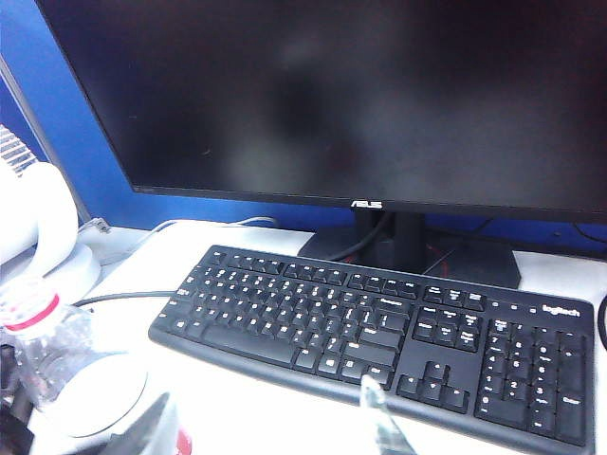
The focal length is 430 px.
Would lining up on the bottle at <38, 336> mean heading right? Return a boolean.

false

Let me know the depth of the bottle at <38, 336>.

It's roughly 0.262 metres from the lens.

